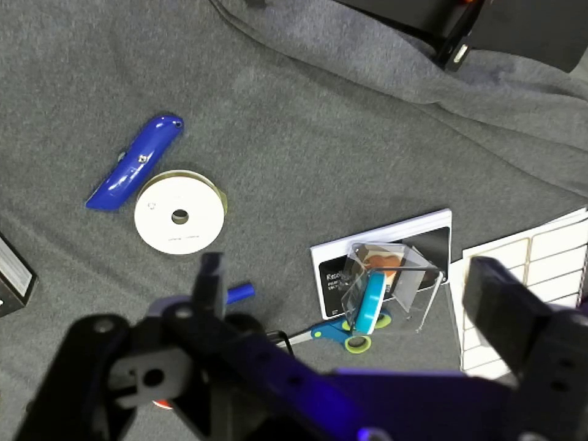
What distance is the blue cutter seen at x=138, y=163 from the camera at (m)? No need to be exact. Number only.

0.48

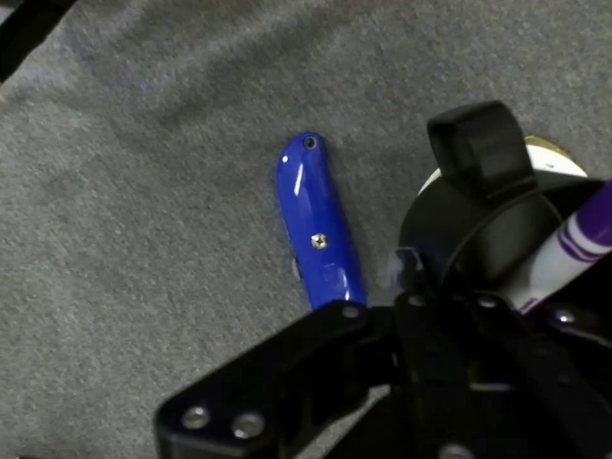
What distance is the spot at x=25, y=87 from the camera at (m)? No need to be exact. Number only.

0.28

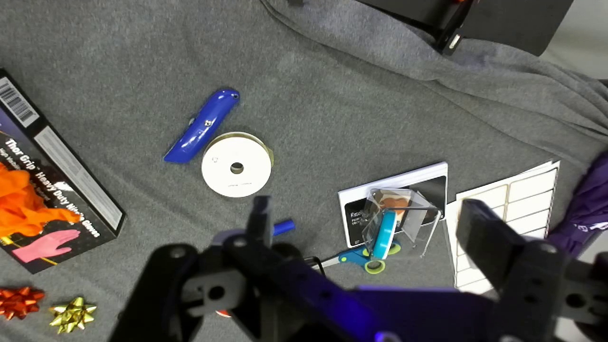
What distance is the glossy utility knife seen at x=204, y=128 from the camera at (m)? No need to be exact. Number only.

0.49

